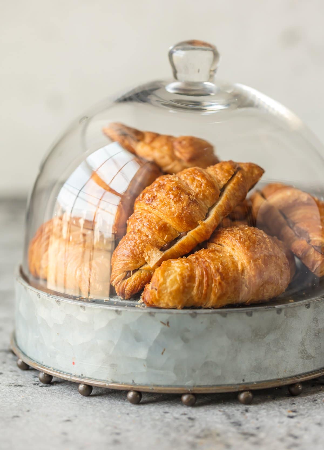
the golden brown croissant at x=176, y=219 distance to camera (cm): 57.3
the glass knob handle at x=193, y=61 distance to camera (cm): 65.8
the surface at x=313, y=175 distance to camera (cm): 67.0
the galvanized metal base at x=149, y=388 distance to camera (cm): 57.0
